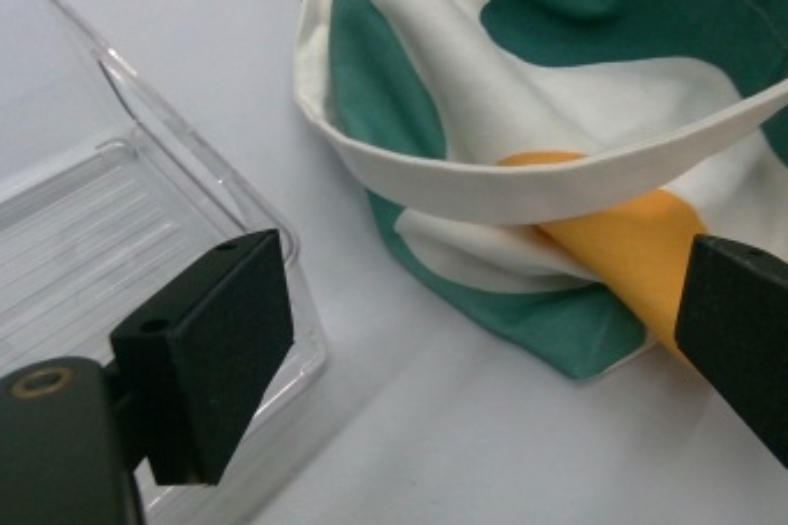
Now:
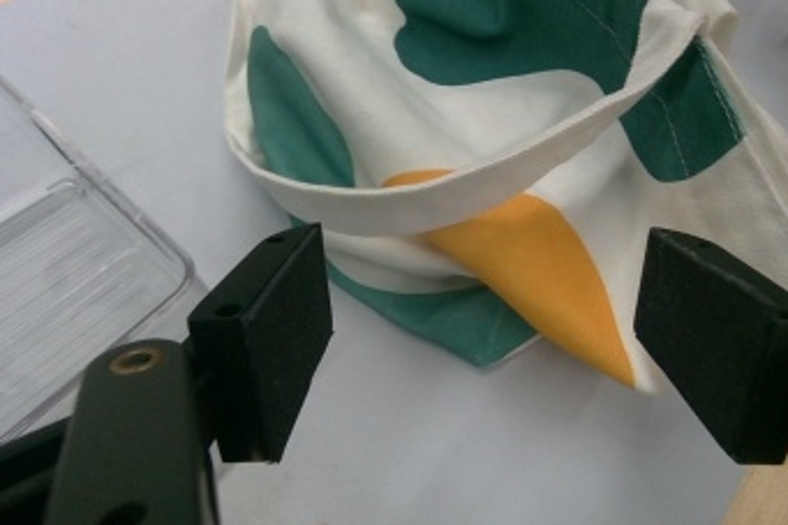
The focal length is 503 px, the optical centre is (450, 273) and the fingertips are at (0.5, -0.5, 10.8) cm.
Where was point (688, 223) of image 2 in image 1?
out of view
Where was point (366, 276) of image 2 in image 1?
[451, 269]
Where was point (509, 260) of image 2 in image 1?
[641, 261]
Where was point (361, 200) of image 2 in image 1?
[483, 178]
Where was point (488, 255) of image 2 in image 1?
[618, 253]
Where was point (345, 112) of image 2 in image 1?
[454, 80]
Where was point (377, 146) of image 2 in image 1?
[494, 121]
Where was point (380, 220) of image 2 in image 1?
[494, 204]
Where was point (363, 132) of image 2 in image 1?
[477, 104]
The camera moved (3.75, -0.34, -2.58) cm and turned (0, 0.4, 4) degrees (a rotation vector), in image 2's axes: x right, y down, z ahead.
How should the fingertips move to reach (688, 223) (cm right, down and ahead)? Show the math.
Same point in image 1: out of view, so can't triangulate
Estimated depth ≈ 18.4 cm
Right of the camera = (x − centre x) × depth / focal length = (688 − 450) × 18.4 / 503 = 8.7 cm
Down from the camera = (y − centre y) × depth / focal length = (223 − 273) × 18.4 / 503 = -1.8 cm
Offset = (right, down, depth) − fingertips = (8.7, -1.8, 18.4) − (0.5, -0.5, 10.8) = (8.2, -1.3, 7.6) cm
Would closing now pinch that exact spot? no
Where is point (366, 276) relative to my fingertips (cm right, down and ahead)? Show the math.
Same point in image 1: (451, 269)
Lens distortion: small
Corrected for the turn = (451, 269) rotated by (0, -0.4, -4) degrees = (447, 269)
Parallax in x = 447 − 366 = 81 px
Pixels from centre = 447 − 450 = -3 px
Depth = (focal length × move right − pixels from centre × move ahead) / parallax = (503 × 3.75 − (-3) × (-2.58)) / 81 = (1886.25 − 7.74) / 81 = 1878.51 / 81 = 23.2 cm
Right of the camera = (x − centre x) × depth / focal length = (366 − 450) × 23.2 / 503 = -3.9 cm
Down from the camera = (y − centre y) × depth / focal length = (276 − 273) × 23.2 / 503 = 0.1 cm
Offset = (right, down, depth) − fingertips = (-3.9, 0.1, 23.2) − (0.5, -0.5, 10.8) = (-4.4, 0.6, 12.4) cm
Would closing now pinch that exact spot? no
